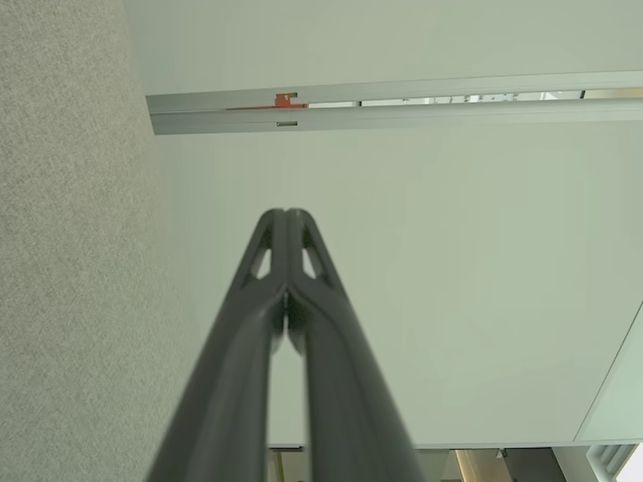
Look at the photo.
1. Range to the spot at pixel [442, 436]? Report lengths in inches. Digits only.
49.6
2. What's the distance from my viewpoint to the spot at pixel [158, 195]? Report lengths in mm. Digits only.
404
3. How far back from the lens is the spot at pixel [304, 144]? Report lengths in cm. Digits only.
74.8
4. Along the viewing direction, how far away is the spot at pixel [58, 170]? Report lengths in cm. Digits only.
23.2
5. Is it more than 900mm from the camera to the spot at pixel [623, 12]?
no
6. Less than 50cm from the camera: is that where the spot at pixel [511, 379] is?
no
